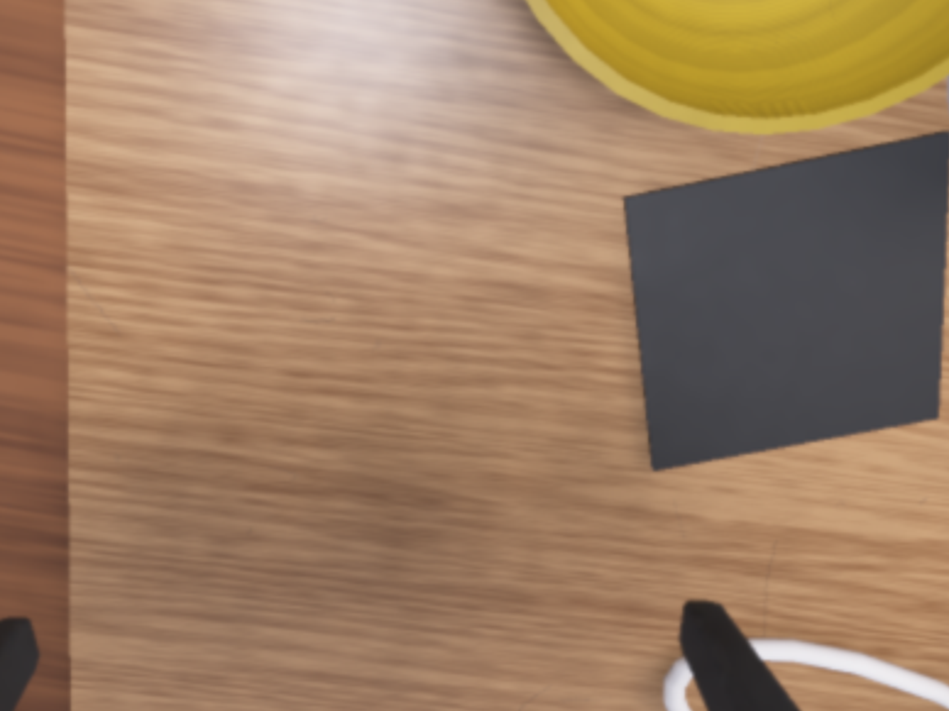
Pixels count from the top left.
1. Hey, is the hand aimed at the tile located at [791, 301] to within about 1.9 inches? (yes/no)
no
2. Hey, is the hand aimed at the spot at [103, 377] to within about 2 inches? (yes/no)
no
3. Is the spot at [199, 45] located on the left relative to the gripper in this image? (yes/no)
yes
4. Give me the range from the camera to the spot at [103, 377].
about 8.8 inches
